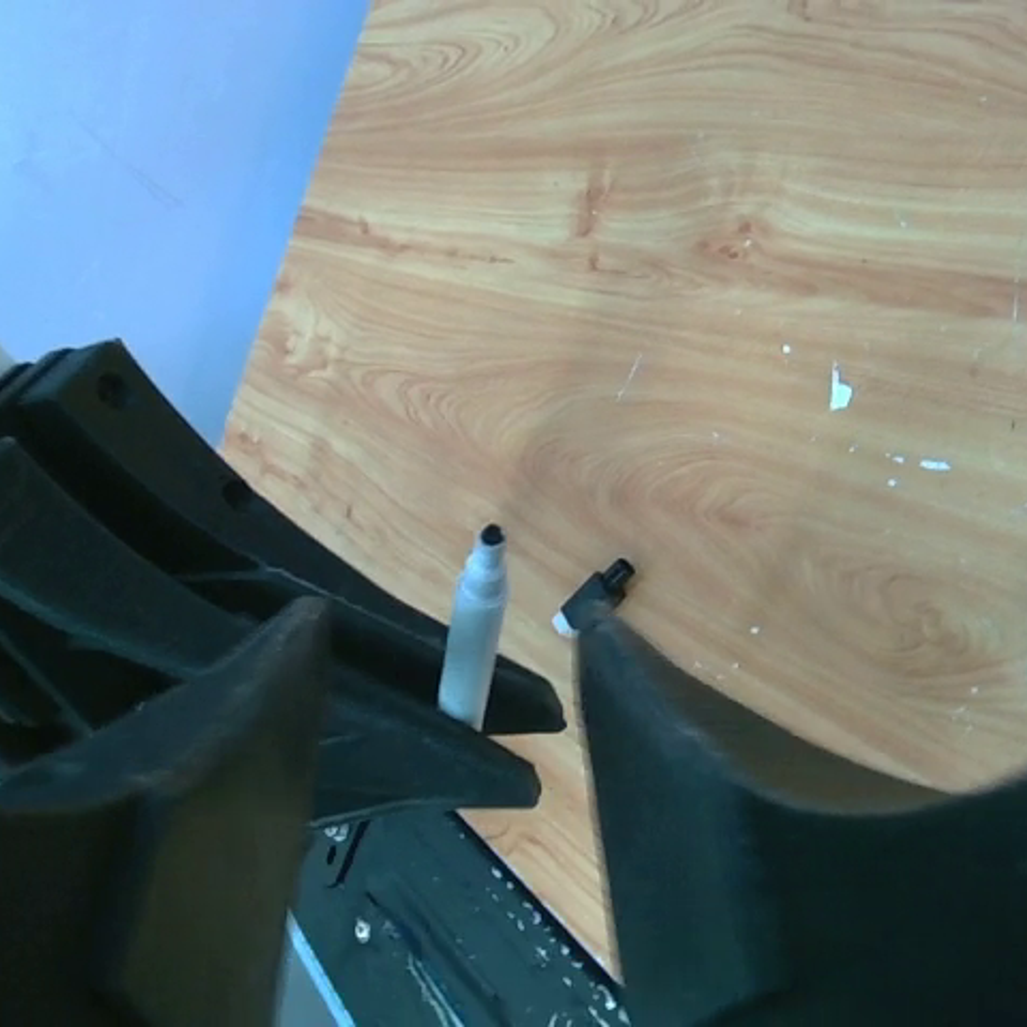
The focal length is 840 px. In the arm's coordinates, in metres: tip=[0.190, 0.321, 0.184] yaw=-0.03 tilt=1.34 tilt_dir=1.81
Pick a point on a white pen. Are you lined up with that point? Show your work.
White pen: pixel (480, 593)
Spot straight below the gripper: (858, 697)
Error right in the image ≈ 0.015 m (measured parallel to the ground, though from here the point appears left of the landing spot)
Error up in the image ≈ 0.002 m
Image right, in the arm's axes = (cos(yaw), sin(yaw)) = (cos(-0.03), sin(-0.03)) = (1.000, -0.030)
Image up, in the arm's axes = (-sin(yaw), cos(yaw)) = (0.030, 1.000)
Move = error right · image right + error up · image up = 0.015 · (1.000, -0.030) + 0.002 · (0.030, 1.000) = (0.015, 0.002) m
Goal = tip + move = (0.190, 0.321) + (0.015, 0.002) = (0.205, 0.323) m
Distance to move = √(0.015² + 0.002²) = 0.015 m
Lined up (within 0.02 m)? 0.015 < 0.02, so yes
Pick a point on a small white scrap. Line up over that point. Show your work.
Small white scrap: pixel (841, 394)
Spot straight below the gripper: (858, 697)
Error right in the image ≈ 0.011 m (measured parallel to the ground, though from here the point appears left of the landing spot)
Error up in the image ≈ 0.100 m
Image right, in the arm's axes = (cos(yaw), sin(yaw)) = (cos(-0.03), sin(-0.03)) = (1.000, -0.030)
Image up, in the arm's axes = (-sin(yaw), cos(yaw)) = (0.030, 1.000)
Move = error right · image right + error up · image up = 0.011 · (1.000, -0.030) + 0.100 · (0.030, 1.000) = (0.014, 0.100) m
Goal = tip + move = (0.190, 0.321) + (0.014, 0.100) = (0.204, 0.421) m
Distance to move = √(0.014² + 0.100²) = 0.101 m
Already lined up (within 0.02 m)? 0.101 ≥ 0.02, so no
